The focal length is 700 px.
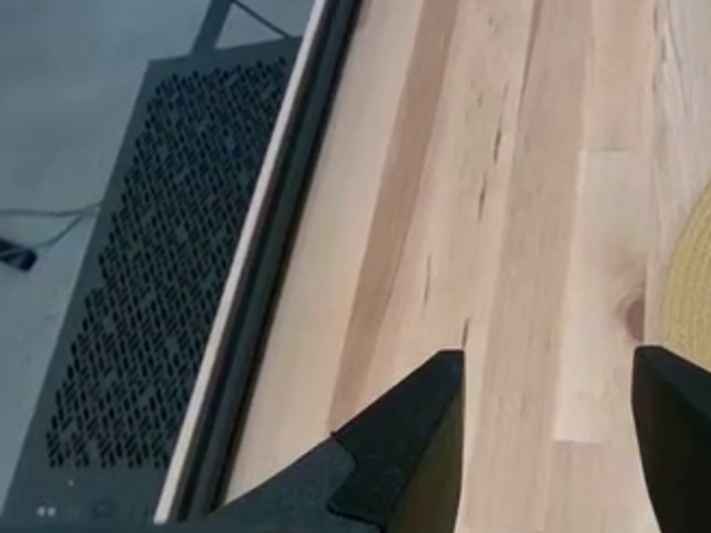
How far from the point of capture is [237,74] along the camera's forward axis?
2.997 ft

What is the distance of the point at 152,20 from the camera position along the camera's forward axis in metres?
2.095

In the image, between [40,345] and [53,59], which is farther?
[53,59]

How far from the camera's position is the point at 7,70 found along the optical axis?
2239 mm

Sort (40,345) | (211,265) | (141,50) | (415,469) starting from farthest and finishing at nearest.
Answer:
1. (141,50)
2. (40,345)
3. (211,265)
4. (415,469)

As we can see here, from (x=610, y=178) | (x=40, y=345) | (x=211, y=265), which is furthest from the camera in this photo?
(x=40, y=345)

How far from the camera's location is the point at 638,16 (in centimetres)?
45.1

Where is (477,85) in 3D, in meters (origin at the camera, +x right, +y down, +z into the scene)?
(0.085, -0.126, 0.479)

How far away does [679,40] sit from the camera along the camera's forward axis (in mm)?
430

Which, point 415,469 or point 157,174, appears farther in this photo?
point 157,174

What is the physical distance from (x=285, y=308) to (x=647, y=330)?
22.3 cm

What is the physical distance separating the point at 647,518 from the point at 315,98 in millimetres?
358

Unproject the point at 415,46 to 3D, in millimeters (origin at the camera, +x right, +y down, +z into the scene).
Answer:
(45, -162, 518)

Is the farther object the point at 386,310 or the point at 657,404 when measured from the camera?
the point at 386,310

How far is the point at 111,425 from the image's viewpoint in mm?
750

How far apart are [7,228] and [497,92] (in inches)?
67.51

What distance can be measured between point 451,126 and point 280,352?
0.607 ft

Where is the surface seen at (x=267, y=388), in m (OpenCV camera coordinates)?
(-0.050, 0.074, 0.439)

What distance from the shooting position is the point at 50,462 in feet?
2.494

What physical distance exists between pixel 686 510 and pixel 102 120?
2047mm

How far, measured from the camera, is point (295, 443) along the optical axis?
0.416 m

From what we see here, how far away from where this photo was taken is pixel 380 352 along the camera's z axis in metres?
0.419

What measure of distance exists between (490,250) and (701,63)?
18.3 cm
